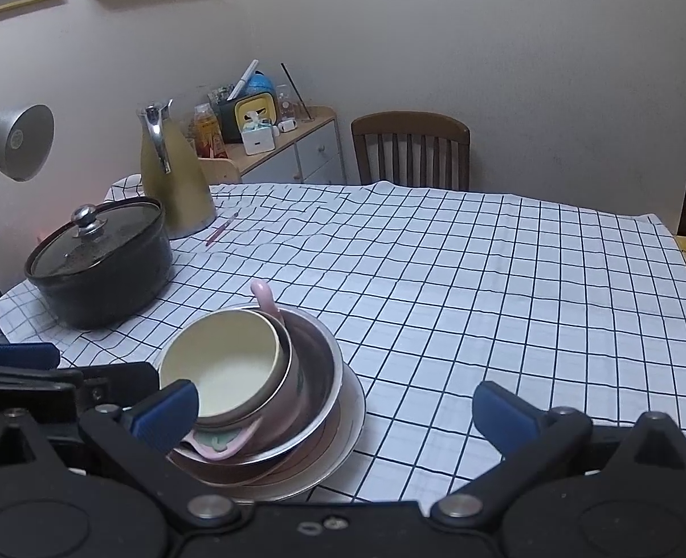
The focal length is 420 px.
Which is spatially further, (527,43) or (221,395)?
(527,43)

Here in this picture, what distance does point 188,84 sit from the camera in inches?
49.39

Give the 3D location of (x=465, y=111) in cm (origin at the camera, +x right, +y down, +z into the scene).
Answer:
(41.1, -55.8, 130.0)

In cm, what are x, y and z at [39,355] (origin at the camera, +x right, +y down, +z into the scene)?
(-17.5, 4.4, 19.6)

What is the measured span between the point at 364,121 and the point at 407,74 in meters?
0.23

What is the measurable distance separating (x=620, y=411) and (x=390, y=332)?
28.8 cm

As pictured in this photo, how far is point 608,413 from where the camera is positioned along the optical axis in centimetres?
35.4

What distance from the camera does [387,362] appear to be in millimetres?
473

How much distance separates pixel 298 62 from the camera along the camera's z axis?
4.692 ft

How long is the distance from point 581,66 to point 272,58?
3.626 ft

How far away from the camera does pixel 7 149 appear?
20.27 inches

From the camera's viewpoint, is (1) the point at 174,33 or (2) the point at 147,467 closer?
(2) the point at 147,467

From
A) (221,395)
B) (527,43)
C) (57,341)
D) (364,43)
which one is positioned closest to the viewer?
(221,395)

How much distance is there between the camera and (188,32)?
3.947 ft

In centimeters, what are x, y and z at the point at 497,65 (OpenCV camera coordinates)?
(49.3, -67.8, 116.5)

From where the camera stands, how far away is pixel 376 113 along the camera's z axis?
1435 millimetres

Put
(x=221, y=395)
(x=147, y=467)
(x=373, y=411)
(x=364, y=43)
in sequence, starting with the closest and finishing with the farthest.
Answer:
(x=147, y=467) → (x=221, y=395) → (x=373, y=411) → (x=364, y=43)

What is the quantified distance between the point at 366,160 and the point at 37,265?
1.19 m

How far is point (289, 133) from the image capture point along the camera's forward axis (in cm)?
135.0

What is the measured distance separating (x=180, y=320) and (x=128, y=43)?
3.127 ft

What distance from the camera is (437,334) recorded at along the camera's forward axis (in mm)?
500

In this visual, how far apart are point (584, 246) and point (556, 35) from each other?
0.85 metres

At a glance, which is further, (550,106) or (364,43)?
(364,43)
